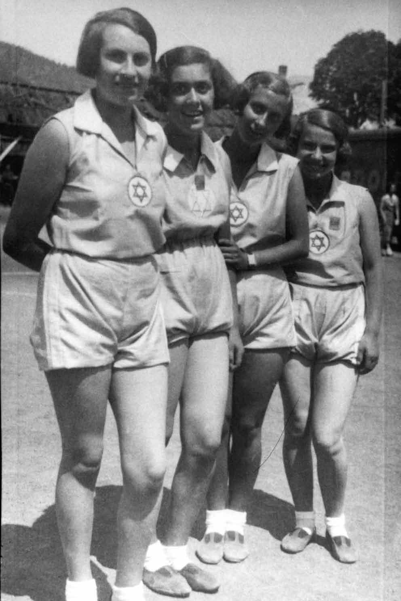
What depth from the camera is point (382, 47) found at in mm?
3502

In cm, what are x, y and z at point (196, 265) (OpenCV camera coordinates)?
(-1, -13, 307)

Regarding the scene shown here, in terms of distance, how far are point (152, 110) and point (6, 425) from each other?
2.61m

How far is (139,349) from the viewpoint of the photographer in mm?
2756

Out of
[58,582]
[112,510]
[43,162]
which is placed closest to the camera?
[43,162]

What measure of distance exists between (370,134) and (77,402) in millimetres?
13184

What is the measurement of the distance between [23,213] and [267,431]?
3.07m

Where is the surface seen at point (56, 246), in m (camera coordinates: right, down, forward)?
(-0.45, -0.17, 2.65)

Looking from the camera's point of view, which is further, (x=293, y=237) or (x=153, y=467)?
(x=293, y=237)

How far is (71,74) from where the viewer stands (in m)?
3.19

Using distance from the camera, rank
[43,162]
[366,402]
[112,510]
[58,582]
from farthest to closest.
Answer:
[366,402]
[112,510]
[58,582]
[43,162]

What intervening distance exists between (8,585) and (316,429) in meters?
1.39

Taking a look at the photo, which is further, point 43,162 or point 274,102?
point 274,102

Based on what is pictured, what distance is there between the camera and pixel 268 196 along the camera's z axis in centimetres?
341

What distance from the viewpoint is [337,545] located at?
3627 millimetres

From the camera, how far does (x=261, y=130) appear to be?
336 cm

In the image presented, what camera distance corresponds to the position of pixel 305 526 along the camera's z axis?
148 inches

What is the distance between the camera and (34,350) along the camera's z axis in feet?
8.77

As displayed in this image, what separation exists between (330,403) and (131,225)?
1377 mm

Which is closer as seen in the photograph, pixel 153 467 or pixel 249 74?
pixel 153 467

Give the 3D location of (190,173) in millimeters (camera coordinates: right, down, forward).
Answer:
(-38, -463, 3080)

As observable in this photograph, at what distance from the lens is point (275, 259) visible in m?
3.42

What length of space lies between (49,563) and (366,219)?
77.0 inches
